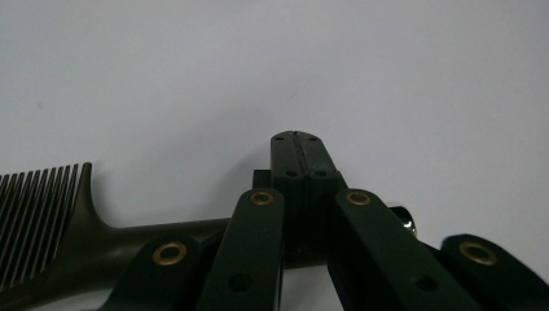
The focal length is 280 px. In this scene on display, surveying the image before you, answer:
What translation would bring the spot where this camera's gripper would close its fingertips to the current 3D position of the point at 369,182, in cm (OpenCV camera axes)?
(3.0, 0.5, 0.5)

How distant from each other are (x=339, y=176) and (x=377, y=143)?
0.054 m

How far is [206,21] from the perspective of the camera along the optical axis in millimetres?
144

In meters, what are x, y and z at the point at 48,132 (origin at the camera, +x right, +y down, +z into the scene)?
(-0.090, -0.009, 0.111)

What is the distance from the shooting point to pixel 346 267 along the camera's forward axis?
67mm

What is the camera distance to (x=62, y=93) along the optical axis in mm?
119

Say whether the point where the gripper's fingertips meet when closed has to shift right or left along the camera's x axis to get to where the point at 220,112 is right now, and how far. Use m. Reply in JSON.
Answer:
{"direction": "left", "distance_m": 0.034}

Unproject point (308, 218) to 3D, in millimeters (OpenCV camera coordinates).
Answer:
(10, 18, 79)

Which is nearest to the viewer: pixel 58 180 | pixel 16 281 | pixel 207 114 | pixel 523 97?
pixel 16 281

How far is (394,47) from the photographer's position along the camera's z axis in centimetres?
15.1

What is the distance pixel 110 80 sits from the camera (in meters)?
0.124

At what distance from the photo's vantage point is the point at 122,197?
103 mm

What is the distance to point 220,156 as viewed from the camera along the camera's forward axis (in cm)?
11.4

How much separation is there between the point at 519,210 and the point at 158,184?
0.492 feet

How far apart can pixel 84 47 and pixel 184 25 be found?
4.7 cm

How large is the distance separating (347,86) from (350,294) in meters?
0.099

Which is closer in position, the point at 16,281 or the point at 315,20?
the point at 16,281

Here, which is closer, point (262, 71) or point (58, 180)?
point (58, 180)

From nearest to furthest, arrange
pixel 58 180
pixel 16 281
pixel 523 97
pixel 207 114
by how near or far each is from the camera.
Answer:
pixel 16 281
pixel 58 180
pixel 207 114
pixel 523 97

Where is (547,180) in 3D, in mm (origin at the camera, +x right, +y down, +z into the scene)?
(124, 12, 126)

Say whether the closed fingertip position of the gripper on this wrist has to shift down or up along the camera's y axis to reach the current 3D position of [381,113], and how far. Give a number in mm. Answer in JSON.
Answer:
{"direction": "up", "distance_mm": 26}

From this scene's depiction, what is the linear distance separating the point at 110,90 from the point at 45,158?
0.122 ft

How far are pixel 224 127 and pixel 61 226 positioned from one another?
66mm

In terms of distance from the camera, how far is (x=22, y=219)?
8.8 cm

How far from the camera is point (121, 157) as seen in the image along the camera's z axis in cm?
11.0

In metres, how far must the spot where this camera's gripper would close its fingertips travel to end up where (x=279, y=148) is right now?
0.022
